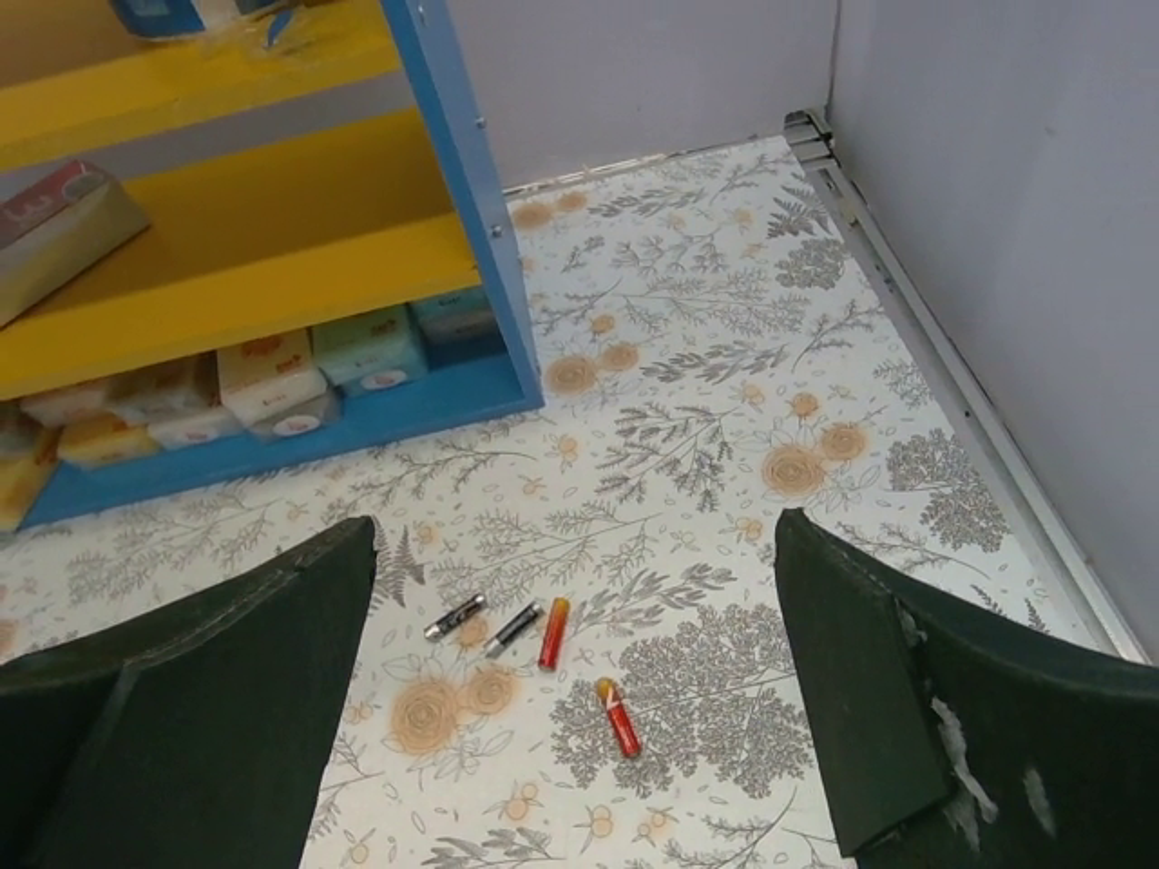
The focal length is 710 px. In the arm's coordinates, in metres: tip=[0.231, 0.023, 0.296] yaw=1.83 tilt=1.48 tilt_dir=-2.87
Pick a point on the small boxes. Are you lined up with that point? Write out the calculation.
Small boxes: pixel (270, 381)
Spot straight below the gripper: (666, 776)
Error right in the image ≈ -0.258 m
Error up in the image ≈ 0.253 m
Image right, in the arm's axes = (cos(yaw), sin(yaw)) = (cos(1.83), sin(1.83)) = (-0.256, 0.967)
Image up, in the arm's axes = (-sin(yaw), cos(yaw)) = (-0.967, -0.256)
Move = error right × image right + error up × image up = -0.258 × (-0.256, 0.967) + 0.253 × (-0.967, -0.256) = (-0.179, -0.314) m
Goal = tip + move = (0.231, 0.023) + (-0.179, -0.314) = (0.052, -0.291) m
Distance to move = √((-0.179)² + (-0.314)²) = 0.361 m
Lined up (within 0.02 m)? 0.361 ≥ 0.02, so no
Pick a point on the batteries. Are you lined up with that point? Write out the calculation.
Batteries: pixel (555, 634)
Spot straight below the gripper: (666, 776)
Error right in the image ≈ -0.061 m
Error up in the image ≈ 0.079 m
Image right, in the arm's axes = (cos(yaw), sin(yaw)) = (cos(1.83), sin(1.83)) = (-0.256, 0.967)
Image up, in the arm's axes = (-sin(yaw), cos(yaw)) = (-0.967, -0.256)
Move = error right × image right + error up × image up = -0.061 × (-0.256, 0.967) + 0.079 × (-0.967, -0.256) = (-0.061, -0.079) m
Goal = tip + move = (0.231, 0.023) + (-0.061, -0.079) = (0.170, -0.056) m
Distance to move = √((-0.061)² + (-0.079)²) = 0.100 m
Lined up (within 0.02 m)? 0.100 ≥ 0.02, so no
